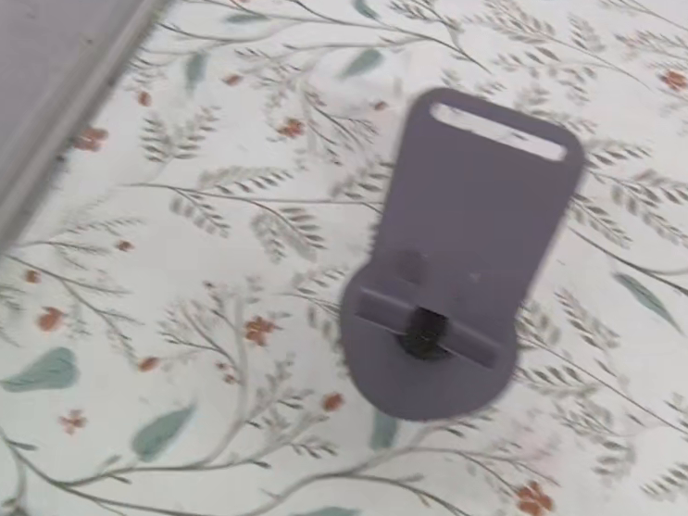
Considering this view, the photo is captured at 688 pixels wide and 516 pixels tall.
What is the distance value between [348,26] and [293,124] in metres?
0.079

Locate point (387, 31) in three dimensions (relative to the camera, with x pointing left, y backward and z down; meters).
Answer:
(-0.025, -0.384, -0.124)

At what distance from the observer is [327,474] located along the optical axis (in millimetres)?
253

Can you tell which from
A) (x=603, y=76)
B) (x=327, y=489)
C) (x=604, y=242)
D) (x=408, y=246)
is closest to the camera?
(x=408, y=246)

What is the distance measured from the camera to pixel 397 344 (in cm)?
28.3

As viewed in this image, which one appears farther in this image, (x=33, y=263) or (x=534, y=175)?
(x=33, y=263)

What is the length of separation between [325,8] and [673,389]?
0.917ft

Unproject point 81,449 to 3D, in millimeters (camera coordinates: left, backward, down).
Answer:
(111, -257, 77)

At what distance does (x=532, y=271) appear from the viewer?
21.0cm

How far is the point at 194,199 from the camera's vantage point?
1.057 feet

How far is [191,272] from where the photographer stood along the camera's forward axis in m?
0.301

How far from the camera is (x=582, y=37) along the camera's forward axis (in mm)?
383

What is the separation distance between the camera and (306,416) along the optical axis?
265mm

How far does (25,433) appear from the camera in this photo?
0.856ft

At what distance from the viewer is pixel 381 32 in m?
0.384

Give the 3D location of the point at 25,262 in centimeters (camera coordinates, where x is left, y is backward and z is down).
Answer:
(15.3, -30.3, 0.4)

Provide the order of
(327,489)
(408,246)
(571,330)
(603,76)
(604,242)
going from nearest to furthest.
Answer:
(408,246), (327,489), (571,330), (604,242), (603,76)

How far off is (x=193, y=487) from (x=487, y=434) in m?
0.125

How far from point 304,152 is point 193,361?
0.122 metres

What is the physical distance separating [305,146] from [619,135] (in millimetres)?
173

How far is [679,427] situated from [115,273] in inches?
10.46

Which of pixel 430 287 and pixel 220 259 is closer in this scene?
pixel 430 287

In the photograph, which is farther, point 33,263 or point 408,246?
point 33,263
